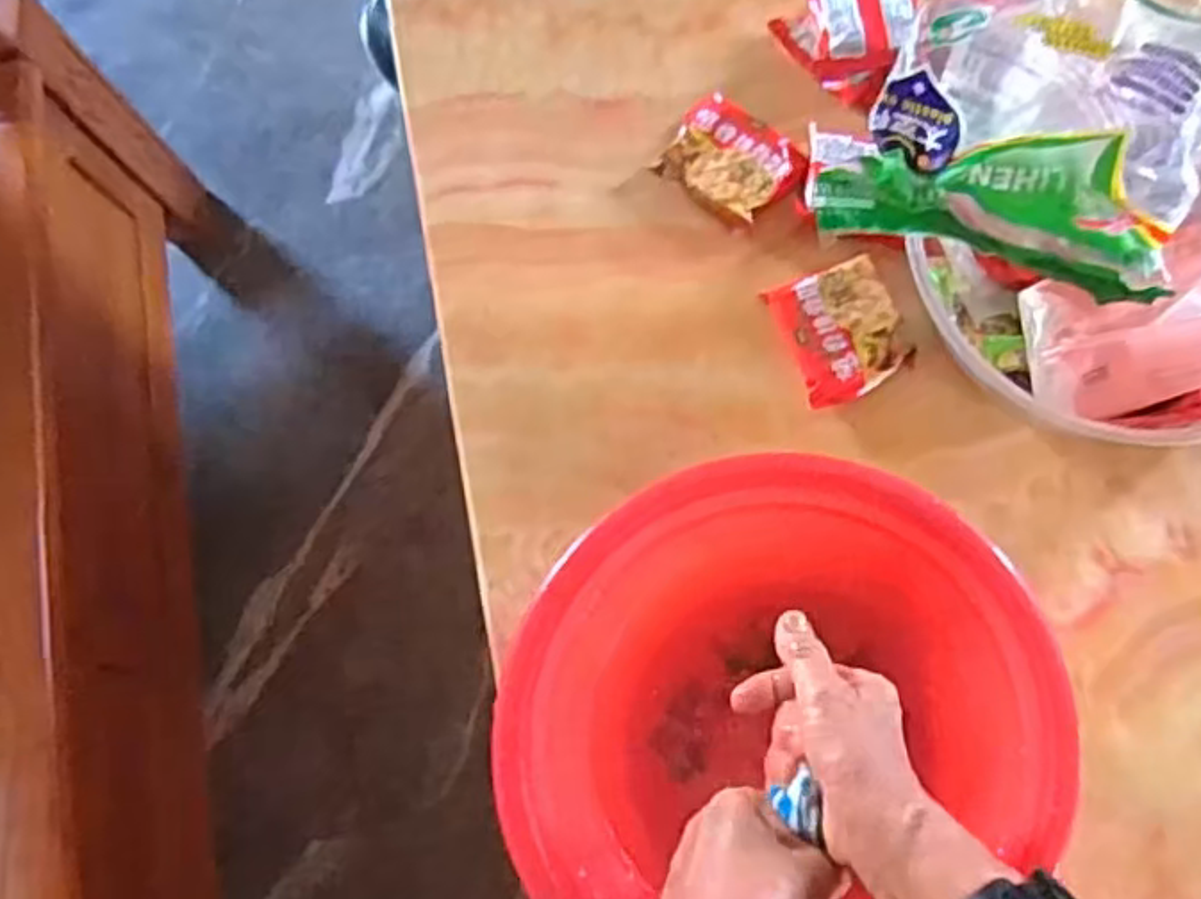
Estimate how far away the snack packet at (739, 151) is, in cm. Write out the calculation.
Endpoints: (681, 117), (795, 191)
Actual size: about 9.9 cm
Apparent size = sqrt((795 - 681)^2 + (191 - 117)^2) = 136 px
Focal length: about 1040 px
Distance from the camera = focal length * actual size / apparent size = 1040 * 9.9 / 136 = 75.7 cm
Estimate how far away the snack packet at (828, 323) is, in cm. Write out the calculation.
Endpoints: (814, 273), (868, 394)
Actual size: about 9.3 cm
Apparent size = sqrt((868 - 814)^2 + (394 - 273)^2) = 133 px
Distance from the camera = focal length * actual size / apparent size = 1040 * 9.3 / 133 = 72.7 cm
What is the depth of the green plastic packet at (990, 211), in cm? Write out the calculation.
Endpoints: (816, 227), (1162, 227)
Actual size: about 20.4 cm
Apparent size = 1162 - 816 = 346 px
Distance from the camera = focal length * actual size / apparent size = 1040 * 20.4 / 346 = 61.3 cm
